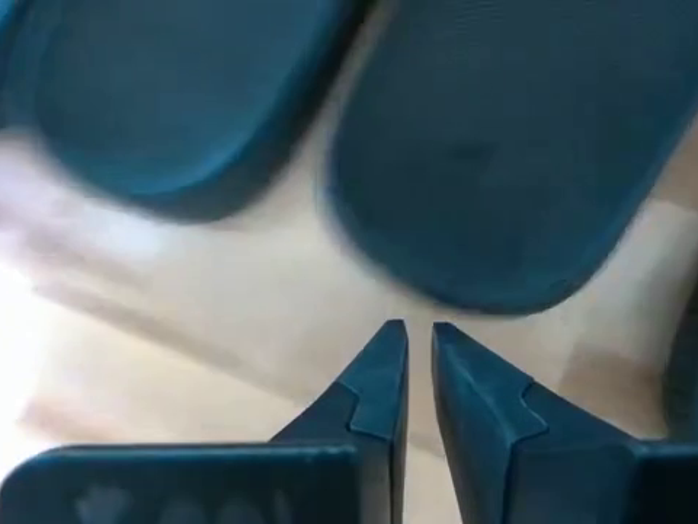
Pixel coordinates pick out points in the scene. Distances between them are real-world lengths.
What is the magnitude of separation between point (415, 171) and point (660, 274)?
0.076 meters

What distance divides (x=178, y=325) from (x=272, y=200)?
4.9 centimetres

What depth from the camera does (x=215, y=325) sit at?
5.88 inches

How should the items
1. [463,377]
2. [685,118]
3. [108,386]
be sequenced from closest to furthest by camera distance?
[463,377] < [685,118] < [108,386]

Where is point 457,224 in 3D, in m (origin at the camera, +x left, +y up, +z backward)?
(-0.027, 0.009, -0.114)

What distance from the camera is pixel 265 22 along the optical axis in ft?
0.410

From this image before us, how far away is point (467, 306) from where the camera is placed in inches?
4.58

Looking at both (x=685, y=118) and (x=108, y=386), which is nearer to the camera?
(x=685, y=118)

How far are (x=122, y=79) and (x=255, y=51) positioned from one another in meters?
0.037

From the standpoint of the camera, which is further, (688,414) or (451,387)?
(688,414)

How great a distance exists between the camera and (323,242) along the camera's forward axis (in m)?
0.145

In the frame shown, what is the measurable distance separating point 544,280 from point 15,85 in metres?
0.153

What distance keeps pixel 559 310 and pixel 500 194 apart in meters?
0.042

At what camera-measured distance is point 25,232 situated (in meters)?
0.165

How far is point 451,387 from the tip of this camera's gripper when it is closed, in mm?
25

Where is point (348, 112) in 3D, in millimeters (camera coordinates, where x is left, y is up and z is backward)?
(0, 39, -123)

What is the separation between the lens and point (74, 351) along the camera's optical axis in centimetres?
15.8

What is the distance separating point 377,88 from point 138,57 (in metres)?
0.065

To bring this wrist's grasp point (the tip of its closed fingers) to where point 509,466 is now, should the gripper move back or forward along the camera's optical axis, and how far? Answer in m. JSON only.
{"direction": "back", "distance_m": 0.050}

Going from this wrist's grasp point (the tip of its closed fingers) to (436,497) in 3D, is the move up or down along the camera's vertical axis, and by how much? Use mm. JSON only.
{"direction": "down", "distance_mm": 48}

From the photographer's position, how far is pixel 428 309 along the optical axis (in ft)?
0.449

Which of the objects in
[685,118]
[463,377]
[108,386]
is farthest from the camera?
[108,386]

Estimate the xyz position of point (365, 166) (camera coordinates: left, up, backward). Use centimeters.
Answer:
(-0.4, 2.4, -12.0)

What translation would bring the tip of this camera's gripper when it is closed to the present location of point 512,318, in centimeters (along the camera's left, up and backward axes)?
(-2.8, 0.3, -2.4)

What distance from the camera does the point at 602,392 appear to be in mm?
126

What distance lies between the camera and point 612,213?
0.108 m
